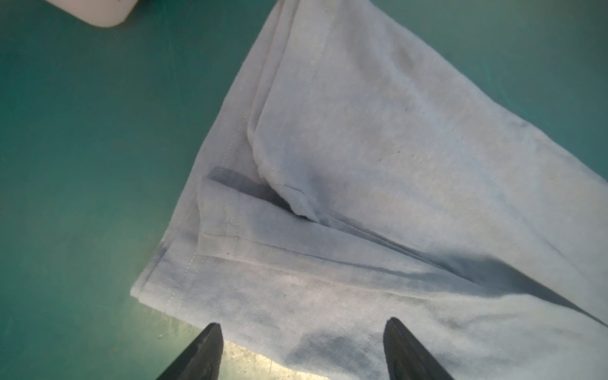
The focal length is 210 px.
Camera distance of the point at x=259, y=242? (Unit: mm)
143 millimeters

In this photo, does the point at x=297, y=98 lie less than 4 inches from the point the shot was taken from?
No

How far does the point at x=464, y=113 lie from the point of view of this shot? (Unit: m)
0.154 meters

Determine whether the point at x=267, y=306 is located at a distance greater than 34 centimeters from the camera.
No

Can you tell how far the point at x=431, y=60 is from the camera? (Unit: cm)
15.0 centimeters

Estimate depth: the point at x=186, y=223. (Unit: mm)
138 millimeters

